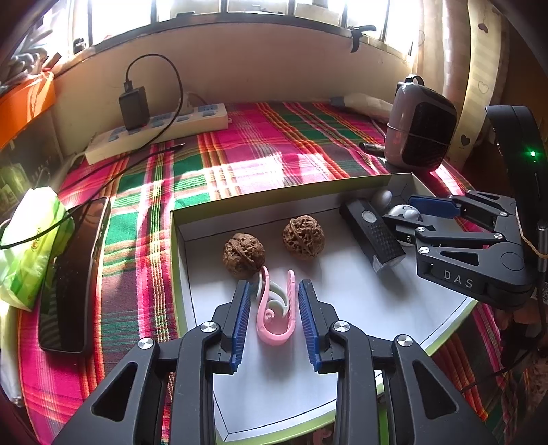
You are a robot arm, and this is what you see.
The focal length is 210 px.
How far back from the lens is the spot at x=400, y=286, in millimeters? approx. 144 millimeters
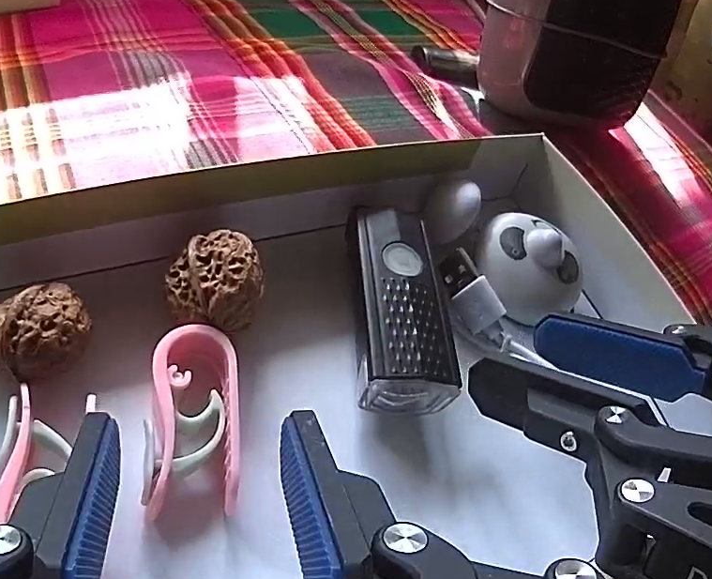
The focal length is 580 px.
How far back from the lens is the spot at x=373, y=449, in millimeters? approx. 159 millimeters
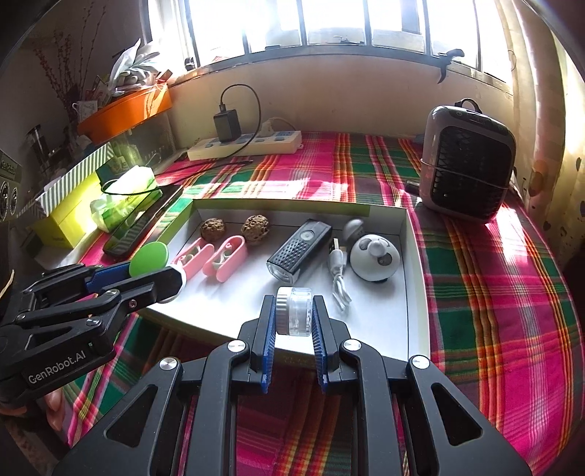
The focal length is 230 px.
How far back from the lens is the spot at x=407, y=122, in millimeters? approx. 405 millimeters
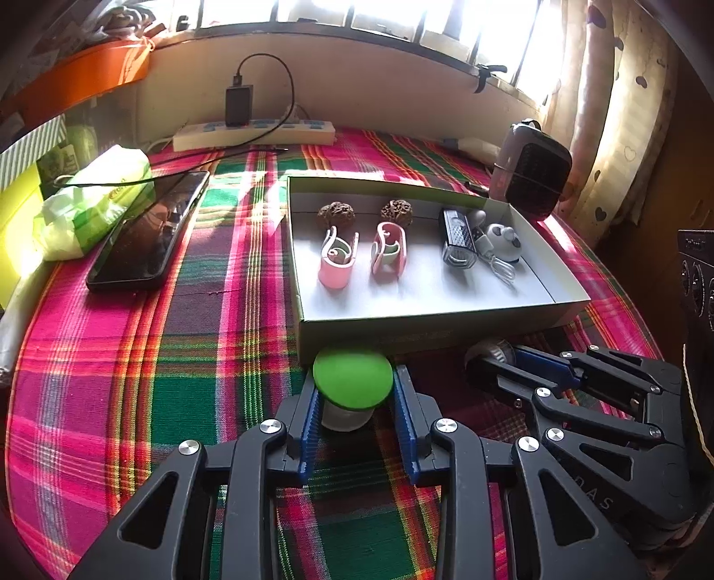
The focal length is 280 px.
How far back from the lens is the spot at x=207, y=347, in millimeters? approx. 132 millimeters
